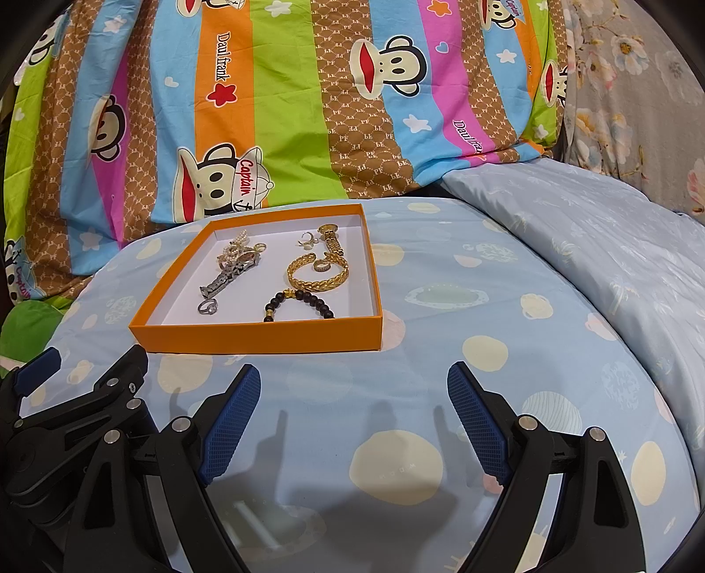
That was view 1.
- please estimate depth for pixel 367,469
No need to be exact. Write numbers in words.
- one hundred twenty-two millimetres
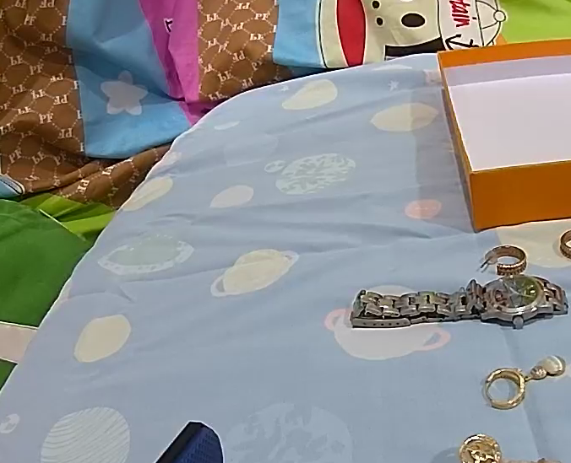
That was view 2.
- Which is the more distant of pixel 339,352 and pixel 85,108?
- pixel 85,108
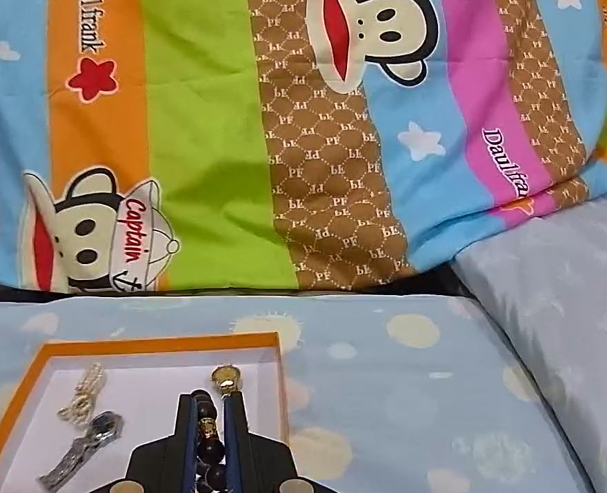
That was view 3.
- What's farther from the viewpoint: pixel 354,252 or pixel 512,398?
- pixel 354,252
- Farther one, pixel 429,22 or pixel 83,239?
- pixel 429,22
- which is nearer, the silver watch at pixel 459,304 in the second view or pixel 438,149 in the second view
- the silver watch at pixel 459,304 in the second view
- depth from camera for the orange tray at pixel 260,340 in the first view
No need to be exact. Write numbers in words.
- one hundred seventy-nine millimetres
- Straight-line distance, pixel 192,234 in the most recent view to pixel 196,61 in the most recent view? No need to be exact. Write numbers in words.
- two hundred thirty-one millimetres
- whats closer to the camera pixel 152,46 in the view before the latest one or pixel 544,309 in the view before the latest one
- pixel 544,309 in the view before the latest one
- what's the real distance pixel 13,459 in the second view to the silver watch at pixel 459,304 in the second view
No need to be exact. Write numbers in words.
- two hundred thirteen millimetres
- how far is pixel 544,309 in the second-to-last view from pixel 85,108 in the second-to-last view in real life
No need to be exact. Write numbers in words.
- five hundred seventy-eight millimetres
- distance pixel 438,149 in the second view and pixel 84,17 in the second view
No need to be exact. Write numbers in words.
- four hundred sixty-three millimetres
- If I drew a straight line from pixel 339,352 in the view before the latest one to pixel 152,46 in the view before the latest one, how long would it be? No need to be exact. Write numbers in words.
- five hundred sixty-six millimetres
